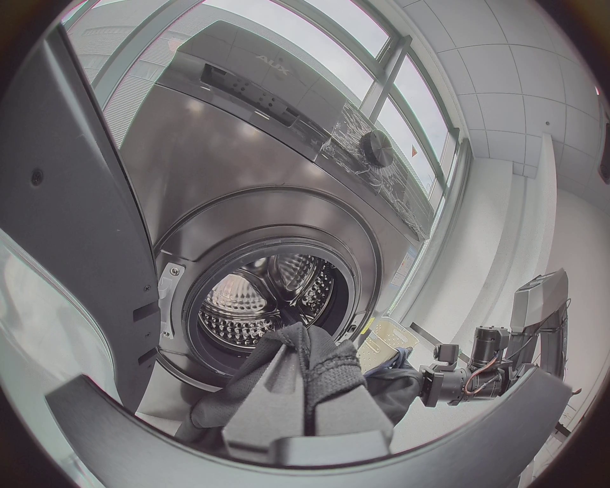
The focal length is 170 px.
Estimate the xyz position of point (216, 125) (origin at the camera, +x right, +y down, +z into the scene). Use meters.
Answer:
(-0.091, -0.121, 0.135)

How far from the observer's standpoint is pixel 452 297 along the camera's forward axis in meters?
1.592

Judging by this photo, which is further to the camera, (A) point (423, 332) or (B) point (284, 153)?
(A) point (423, 332)

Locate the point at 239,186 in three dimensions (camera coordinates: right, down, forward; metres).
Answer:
(-0.073, -0.063, 0.170)

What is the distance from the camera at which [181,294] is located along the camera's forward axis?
179 mm

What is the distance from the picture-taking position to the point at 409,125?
46.24 inches

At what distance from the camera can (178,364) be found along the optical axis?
206mm

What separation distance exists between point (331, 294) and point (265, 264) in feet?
0.797

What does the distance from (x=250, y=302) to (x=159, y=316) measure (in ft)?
1.449

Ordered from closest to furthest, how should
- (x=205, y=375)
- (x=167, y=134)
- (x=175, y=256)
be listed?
(x=167, y=134)
(x=175, y=256)
(x=205, y=375)

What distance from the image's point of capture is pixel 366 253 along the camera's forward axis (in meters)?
0.299

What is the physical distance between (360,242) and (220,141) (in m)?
0.256

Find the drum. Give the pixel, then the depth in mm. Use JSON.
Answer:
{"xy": [267, 299], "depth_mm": 583}

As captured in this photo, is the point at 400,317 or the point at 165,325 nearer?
the point at 165,325

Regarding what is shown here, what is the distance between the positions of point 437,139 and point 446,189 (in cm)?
68.1

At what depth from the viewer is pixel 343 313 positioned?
335 mm

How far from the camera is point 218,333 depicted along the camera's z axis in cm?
31.5

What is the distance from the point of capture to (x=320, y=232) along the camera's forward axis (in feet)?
0.799
